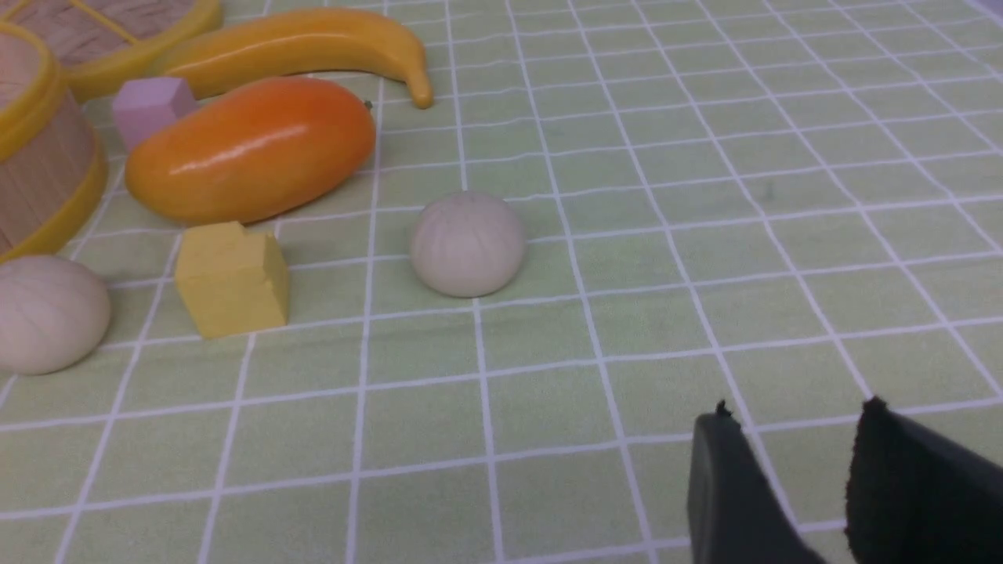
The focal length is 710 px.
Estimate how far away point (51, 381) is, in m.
0.297
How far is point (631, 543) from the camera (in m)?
0.234
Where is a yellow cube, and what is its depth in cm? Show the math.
Location: (231, 272)
Edge pixels: (177, 287), (287, 267)
Span in pixels = sqrt((287 - 177)^2 + (287 - 267)^2) = 112 px
Actual span ≈ 4.6 cm
Depth = focal length * actual span / span in pixels = 710 * 4.6 / 112 = 29.2 cm
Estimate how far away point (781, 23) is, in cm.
51.2
